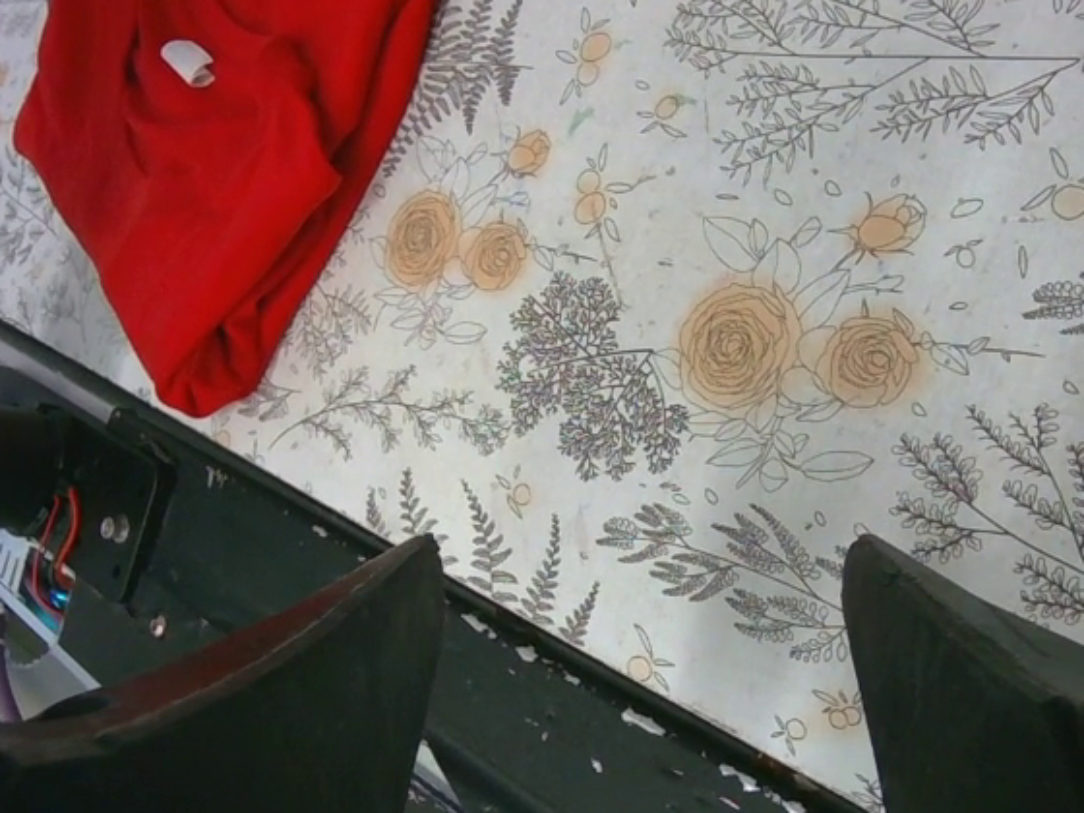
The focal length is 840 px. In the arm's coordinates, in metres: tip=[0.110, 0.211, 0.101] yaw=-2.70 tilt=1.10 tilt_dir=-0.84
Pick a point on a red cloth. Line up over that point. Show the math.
Red cloth: at (208, 180)
Where the gripper would land: (823, 562)
Gap right in the image ≈ -0.254 m
Gap up in the image ≈ 0.167 m
Image right, in the arm's axes = (cos(yaw), sin(yaw)) = (cos(-2.70), sin(-2.70)) = (-0.904, -0.427)
Image up, in the arm's axes = (-sin(yaw), cos(yaw)) = (0.427, -0.904)
Move = gap right · image right + gap up · image up = -0.254 · (-0.904, -0.427) + 0.167 · (0.427, -0.904) = (0.301, -0.043) m
Goal = tip + move = (0.110, 0.211) + (0.301, -0.043) = (0.411, 0.168) m
Distance to move = √(0.301² + (-0.043)²) = 0.304 m
Lined up already (within 0.02 m)? 0.304 ≥ 0.02, so no
